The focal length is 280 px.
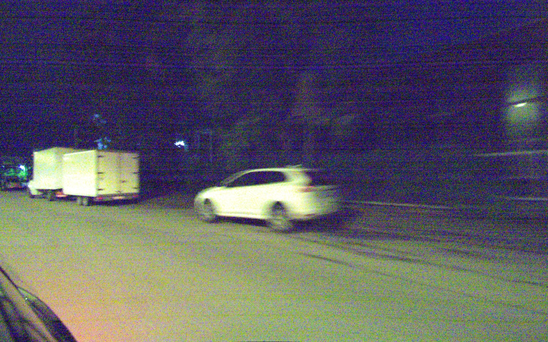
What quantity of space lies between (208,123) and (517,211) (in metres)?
19.2

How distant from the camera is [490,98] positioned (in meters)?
13.2

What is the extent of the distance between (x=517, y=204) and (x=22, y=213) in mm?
17837

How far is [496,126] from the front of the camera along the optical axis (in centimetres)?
1299

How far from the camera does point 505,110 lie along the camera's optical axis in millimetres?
12791

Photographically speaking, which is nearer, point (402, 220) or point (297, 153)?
point (402, 220)

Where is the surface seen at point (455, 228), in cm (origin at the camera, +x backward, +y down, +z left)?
(-681, 135, -446)

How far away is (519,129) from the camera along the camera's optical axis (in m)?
12.7

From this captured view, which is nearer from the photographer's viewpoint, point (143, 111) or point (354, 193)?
point (354, 193)

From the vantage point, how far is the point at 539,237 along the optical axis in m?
5.73

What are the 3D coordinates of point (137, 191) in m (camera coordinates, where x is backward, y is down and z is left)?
(-15.17, 1.11, 7.02)

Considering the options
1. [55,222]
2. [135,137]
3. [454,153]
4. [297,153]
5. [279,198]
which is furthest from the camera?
[135,137]

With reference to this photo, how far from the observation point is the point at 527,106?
12349 millimetres

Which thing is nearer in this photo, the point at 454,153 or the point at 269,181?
the point at 269,181

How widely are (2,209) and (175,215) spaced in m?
9.42

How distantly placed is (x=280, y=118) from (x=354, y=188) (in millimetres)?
4116

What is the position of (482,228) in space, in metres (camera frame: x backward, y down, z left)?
(-6.67, 1.32, -4.97)

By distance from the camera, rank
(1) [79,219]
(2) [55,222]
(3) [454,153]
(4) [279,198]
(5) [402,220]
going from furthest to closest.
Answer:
(1) [79,219]
(2) [55,222]
(3) [454,153]
(5) [402,220]
(4) [279,198]

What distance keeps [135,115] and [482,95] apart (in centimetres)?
1936

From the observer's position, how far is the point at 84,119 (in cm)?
2652

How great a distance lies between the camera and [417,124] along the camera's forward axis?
1549 cm

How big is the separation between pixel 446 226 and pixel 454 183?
2.04 m

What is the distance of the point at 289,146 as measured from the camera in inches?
524
